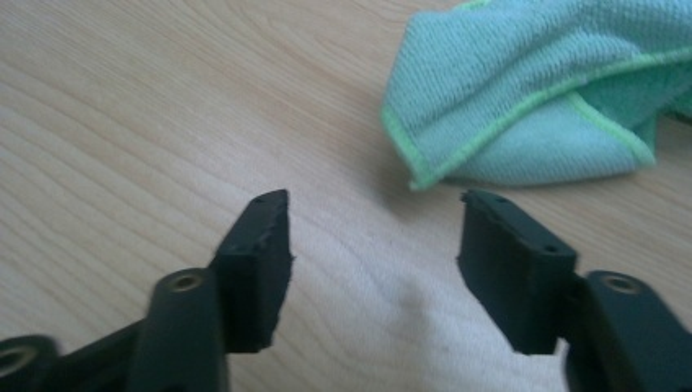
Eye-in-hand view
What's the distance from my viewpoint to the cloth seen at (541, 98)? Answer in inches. 5.8 inches.
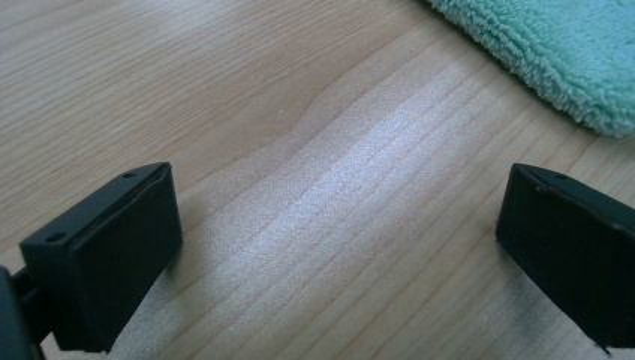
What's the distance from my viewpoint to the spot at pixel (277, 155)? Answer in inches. 4.2 inches.
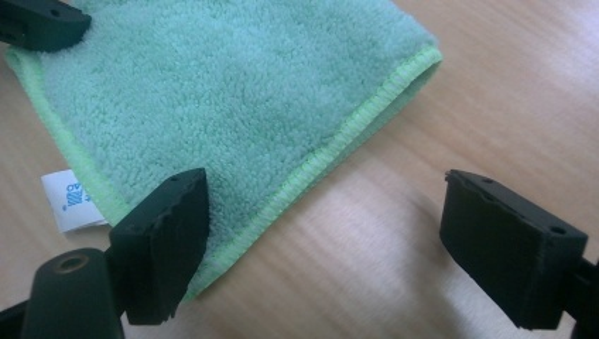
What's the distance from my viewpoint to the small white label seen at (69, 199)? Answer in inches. 4.3 inches.
